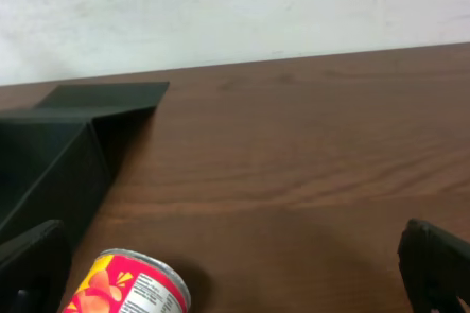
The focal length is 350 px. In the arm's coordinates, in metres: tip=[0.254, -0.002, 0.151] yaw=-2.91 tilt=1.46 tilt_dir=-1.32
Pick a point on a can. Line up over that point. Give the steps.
Can: pixel (131, 284)
Spot straight below the gripper: below the image
Error right in the image ≈ -0.066 m
Error up in the image ≈ 0.052 m
Image right, in the arm's axes = (cos(yaw), sin(yaw)) = (cos(-2.91), sin(-2.91)) = (-0.973, -0.230)
Image up, in the arm's axes = (-sin(yaw), cos(yaw)) = (0.230, -0.973)
Move = error right × image right + error up × image up = -0.066 × (-0.973, -0.230) + 0.052 × (0.230, -0.973) = (0.076, -0.035) m
Target = tip + move = (0.254, -0.002) + (0.076, -0.035) = (0.330, -0.037) m
Distance to move = √(0.076² + (-0.035)²) = 0.084 m
Lined up before moving (within 0.02 m)? 0.084 ≥ 0.02, so no
